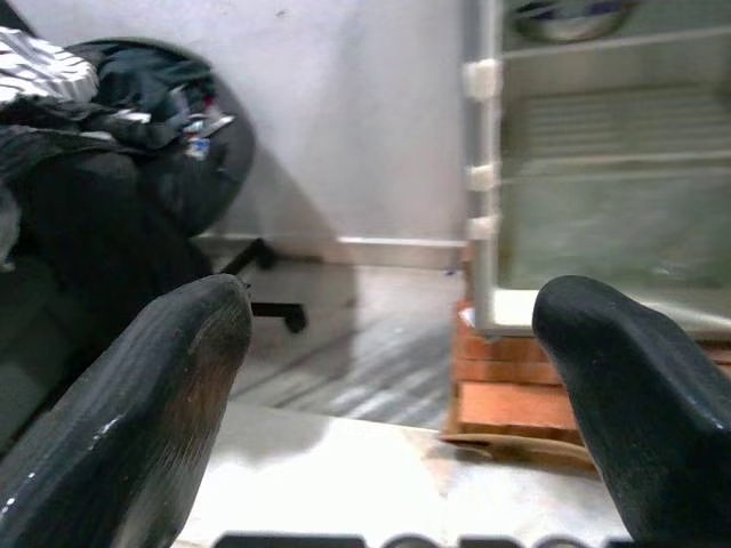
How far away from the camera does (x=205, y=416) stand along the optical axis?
7.8cm

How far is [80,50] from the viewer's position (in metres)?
0.894

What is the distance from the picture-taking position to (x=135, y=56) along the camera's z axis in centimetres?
93.3

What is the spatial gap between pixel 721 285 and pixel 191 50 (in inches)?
47.09

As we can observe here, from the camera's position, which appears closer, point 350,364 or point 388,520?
point 388,520

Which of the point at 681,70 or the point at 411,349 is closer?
the point at 681,70

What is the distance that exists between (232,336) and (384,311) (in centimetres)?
109.3

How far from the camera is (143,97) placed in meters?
0.882

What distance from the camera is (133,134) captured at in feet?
2.471

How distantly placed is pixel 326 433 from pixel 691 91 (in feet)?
3.068

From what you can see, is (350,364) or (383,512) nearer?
(383,512)

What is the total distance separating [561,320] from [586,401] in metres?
0.016

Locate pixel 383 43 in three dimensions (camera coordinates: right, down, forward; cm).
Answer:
(3.2, -47.4, 94.3)

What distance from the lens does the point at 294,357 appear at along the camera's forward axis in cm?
109.9

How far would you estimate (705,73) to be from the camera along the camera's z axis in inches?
31.97

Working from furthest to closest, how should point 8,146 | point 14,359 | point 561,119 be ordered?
point 14,359
point 561,119
point 8,146

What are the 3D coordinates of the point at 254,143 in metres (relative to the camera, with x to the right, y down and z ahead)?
(-0.256, -0.295, 1.039)

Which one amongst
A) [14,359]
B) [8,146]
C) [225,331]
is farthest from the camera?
[14,359]

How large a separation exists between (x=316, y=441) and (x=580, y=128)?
75.4 centimetres

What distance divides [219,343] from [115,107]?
3.047 feet

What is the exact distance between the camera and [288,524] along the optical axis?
808mm

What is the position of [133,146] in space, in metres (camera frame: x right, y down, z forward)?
(-0.387, -0.210, 0.756)

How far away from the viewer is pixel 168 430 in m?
0.064
